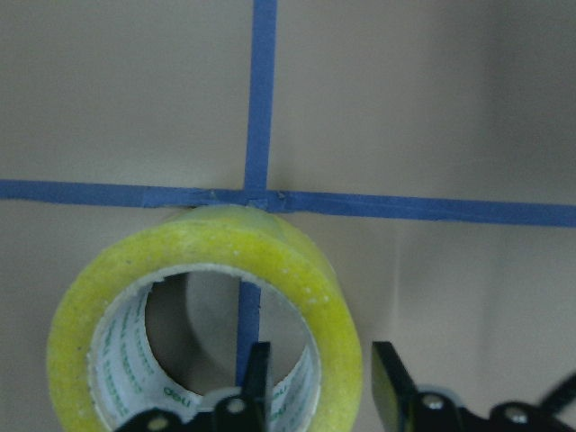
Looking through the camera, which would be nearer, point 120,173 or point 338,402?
point 338,402

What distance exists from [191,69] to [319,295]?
112 mm

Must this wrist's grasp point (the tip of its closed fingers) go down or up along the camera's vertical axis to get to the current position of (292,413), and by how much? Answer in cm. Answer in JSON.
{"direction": "down", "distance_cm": 1.9}

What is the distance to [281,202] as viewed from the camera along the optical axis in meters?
0.187

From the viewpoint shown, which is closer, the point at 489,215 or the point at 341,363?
the point at 341,363

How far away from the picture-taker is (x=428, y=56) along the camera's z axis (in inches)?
6.99

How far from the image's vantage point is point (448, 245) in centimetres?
18.8

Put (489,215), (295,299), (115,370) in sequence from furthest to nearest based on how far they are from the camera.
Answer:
1. (489,215)
2. (115,370)
3. (295,299)

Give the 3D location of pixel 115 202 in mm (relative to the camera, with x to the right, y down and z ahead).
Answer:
(-78, -7, 189)

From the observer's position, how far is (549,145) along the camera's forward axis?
0.181 m

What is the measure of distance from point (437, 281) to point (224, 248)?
104 mm

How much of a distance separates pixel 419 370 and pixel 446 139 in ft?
0.350

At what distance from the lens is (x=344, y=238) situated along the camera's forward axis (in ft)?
0.618

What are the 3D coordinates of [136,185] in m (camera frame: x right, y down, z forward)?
(-0.069, -0.014, 0.187)

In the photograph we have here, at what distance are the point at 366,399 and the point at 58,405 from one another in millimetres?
131

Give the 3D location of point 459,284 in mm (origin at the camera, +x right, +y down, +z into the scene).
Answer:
(78, 31, 190)

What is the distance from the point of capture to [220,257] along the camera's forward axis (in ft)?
0.459

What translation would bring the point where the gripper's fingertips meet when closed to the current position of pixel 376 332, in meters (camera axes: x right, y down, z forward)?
(0.028, -0.004, 0.033)

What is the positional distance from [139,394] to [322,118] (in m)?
0.139

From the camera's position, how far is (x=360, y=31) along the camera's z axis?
0.177m

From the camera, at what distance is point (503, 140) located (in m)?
0.181

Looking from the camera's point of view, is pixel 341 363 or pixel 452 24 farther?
pixel 452 24

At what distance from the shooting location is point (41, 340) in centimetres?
19.9

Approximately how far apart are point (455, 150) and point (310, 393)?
0.118m

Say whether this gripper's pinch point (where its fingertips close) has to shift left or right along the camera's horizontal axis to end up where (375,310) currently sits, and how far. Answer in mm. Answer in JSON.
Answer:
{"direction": "right", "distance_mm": 28}

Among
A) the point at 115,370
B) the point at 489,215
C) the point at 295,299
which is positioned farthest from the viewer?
the point at 489,215

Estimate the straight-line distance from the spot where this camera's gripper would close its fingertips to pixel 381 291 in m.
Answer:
0.049
